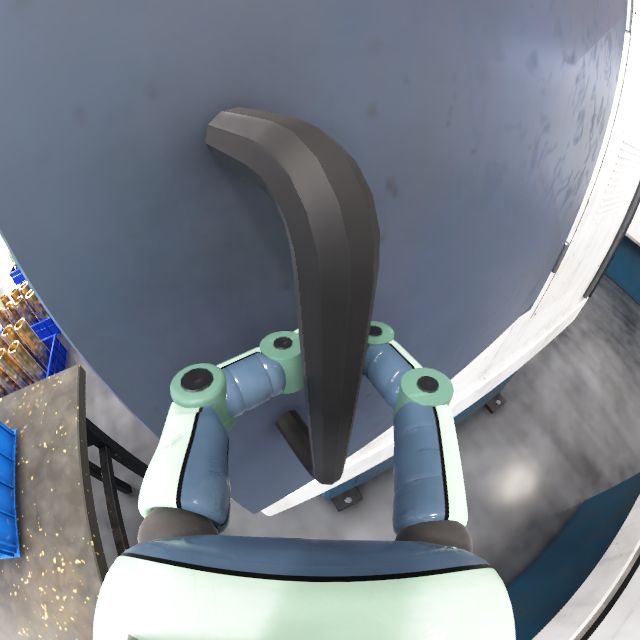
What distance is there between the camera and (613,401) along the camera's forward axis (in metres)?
1.16

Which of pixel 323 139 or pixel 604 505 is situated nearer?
pixel 323 139

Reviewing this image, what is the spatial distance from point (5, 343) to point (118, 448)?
1161mm

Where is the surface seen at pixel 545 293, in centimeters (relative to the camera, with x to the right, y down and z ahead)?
(46.4, -5.4, 52.8)

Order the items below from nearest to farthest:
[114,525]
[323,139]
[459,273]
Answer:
[323,139] < [459,273] < [114,525]

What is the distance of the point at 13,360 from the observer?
1.03 metres

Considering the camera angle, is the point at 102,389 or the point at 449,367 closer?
the point at 449,367

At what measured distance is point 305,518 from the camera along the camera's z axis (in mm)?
956

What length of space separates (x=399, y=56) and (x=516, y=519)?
1.39 meters

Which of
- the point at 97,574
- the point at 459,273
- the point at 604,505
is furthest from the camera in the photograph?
the point at 604,505

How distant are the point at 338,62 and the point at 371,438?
31.4cm

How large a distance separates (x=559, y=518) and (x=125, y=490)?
1.75 meters

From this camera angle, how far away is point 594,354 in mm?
1391

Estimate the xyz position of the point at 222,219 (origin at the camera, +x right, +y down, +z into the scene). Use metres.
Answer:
(-0.025, -0.026, 0.075)

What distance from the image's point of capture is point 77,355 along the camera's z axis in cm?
144.4

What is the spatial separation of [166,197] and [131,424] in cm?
147.5

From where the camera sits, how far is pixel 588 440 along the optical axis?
3.429 ft

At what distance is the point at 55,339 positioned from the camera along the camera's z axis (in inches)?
52.80

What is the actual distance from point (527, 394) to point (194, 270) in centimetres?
161.6

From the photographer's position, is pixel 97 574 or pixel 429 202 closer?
pixel 429 202

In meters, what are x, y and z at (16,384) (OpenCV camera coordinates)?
(-1.639, 0.348, 1.103)

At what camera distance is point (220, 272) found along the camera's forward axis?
0.09 meters

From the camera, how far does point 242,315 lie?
10.0cm
